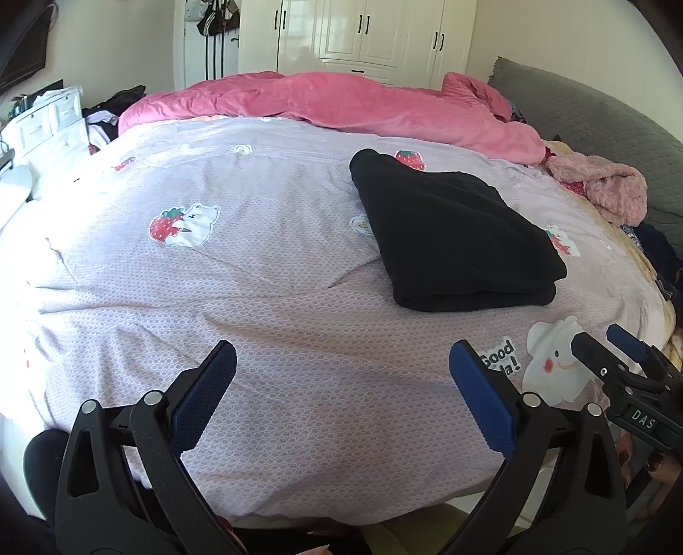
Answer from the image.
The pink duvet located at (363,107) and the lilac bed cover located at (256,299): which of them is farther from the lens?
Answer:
pink duvet
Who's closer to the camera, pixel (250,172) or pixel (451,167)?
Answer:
pixel (250,172)
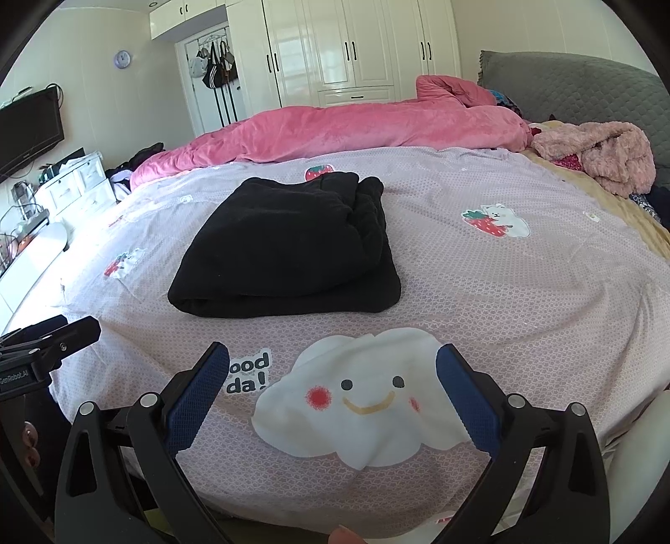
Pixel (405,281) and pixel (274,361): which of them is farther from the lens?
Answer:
pixel (405,281)
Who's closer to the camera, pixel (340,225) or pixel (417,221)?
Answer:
pixel (340,225)
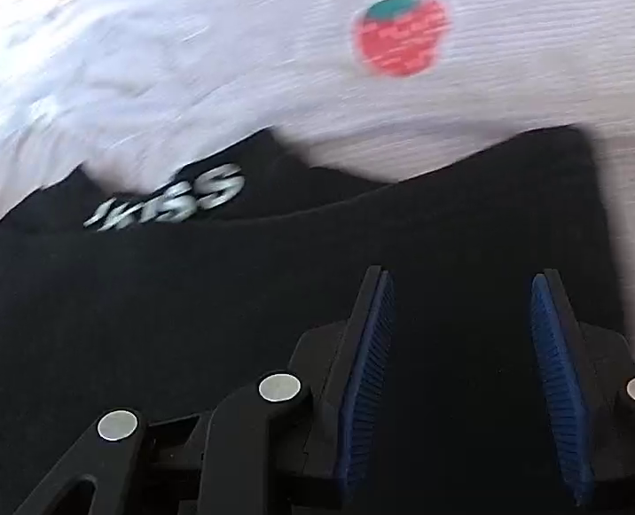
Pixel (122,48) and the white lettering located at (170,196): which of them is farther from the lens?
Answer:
pixel (122,48)
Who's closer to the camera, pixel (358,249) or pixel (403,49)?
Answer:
pixel (358,249)
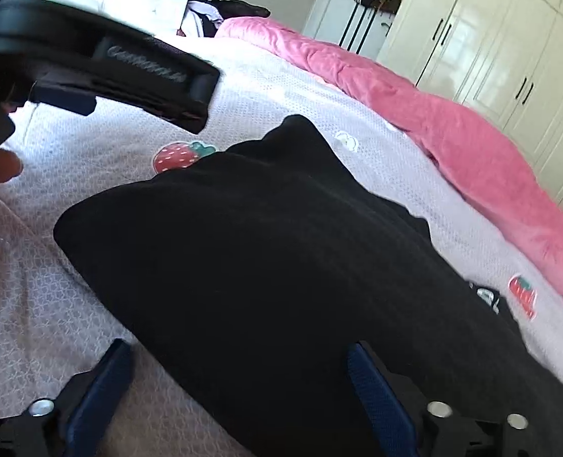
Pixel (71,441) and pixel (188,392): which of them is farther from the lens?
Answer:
pixel (188,392)
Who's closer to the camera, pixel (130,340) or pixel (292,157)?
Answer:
pixel (130,340)
